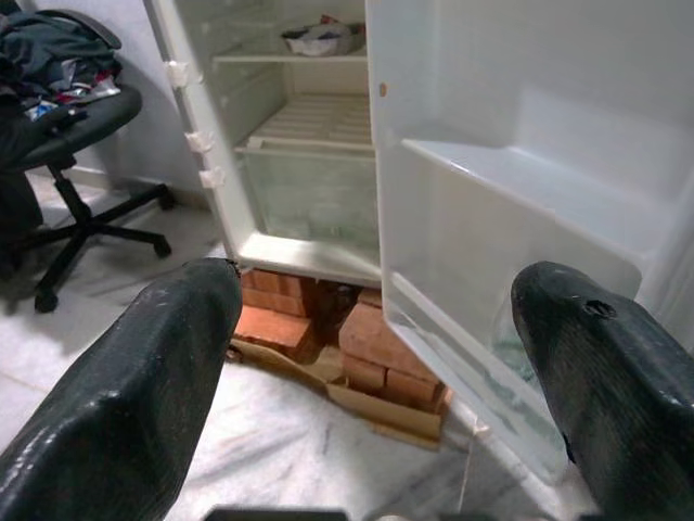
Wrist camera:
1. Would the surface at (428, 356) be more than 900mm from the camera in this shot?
no
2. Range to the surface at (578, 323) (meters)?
0.075m
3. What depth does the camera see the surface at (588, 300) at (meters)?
0.076m
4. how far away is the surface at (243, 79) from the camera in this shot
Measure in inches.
36.1in
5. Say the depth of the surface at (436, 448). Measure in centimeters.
88.2cm
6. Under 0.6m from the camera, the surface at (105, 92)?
no
